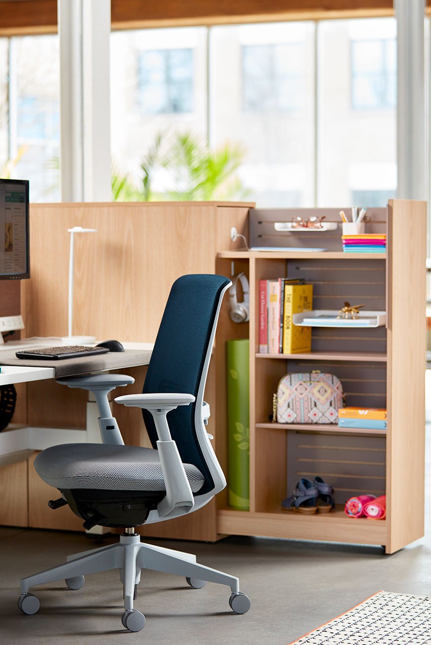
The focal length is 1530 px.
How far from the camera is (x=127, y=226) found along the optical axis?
20.0 ft

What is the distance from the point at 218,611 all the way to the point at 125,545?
37 centimetres

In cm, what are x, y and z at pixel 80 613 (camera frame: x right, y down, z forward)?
(-42, 90, 473)

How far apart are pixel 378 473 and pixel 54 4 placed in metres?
9.77

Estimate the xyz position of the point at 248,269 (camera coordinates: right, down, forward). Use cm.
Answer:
(13, -21, 617)

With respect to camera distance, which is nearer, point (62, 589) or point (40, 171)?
point (62, 589)

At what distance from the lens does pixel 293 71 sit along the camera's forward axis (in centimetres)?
1506

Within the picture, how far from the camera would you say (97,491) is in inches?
171

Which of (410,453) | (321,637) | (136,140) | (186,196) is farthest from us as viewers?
(136,140)

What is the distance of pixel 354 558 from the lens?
5.65 m

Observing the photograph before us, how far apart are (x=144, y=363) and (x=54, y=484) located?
1190 millimetres

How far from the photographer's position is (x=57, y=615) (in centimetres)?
470

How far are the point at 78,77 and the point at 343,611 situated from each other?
11.2ft

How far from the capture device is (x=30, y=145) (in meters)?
15.9

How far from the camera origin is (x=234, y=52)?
15309mm

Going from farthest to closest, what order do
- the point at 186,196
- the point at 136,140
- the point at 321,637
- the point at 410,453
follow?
1. the point at 136,140
2. the point at 186,196
3. the point at 410,453
4. the point at 321,637

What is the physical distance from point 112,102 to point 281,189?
6.96 ft

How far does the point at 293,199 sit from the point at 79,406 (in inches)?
356

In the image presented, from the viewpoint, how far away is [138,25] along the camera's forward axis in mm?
14769

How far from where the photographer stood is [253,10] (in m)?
14.1

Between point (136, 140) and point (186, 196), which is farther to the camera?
point (136, 140)

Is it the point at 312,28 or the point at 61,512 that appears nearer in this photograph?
the point at 61,512

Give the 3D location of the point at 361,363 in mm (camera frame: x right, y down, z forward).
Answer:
(590, 167, 6151)
